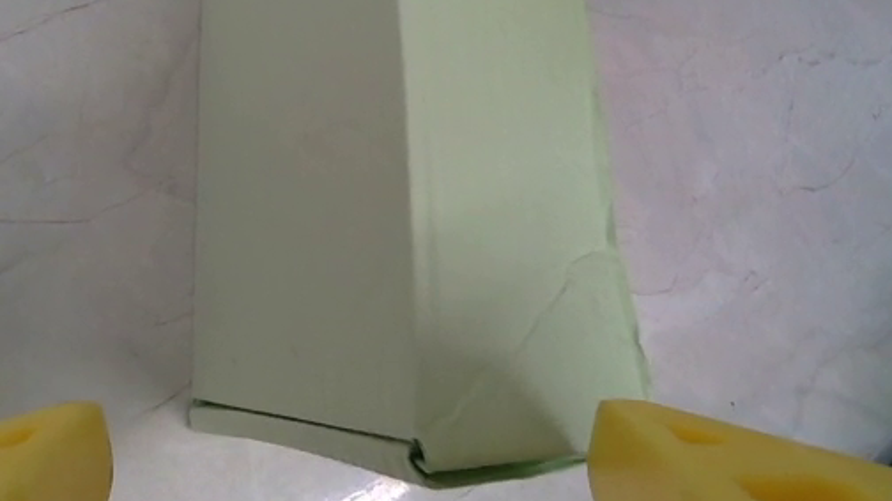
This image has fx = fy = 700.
Question: How far should the hand move laterally to line up with the box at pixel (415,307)? Answer in a sentence.
Answer: I'd say 0.4 inches to the right.

Question: wrist cam says up or down from the gripper's centerline for the box? Answer in a sentence.
Answer: Nudge it up.

Question: how far is the box in front of gripper along the direction its pointing
Tell me briefly.
Answer: 0.4 inches from the fingertips.

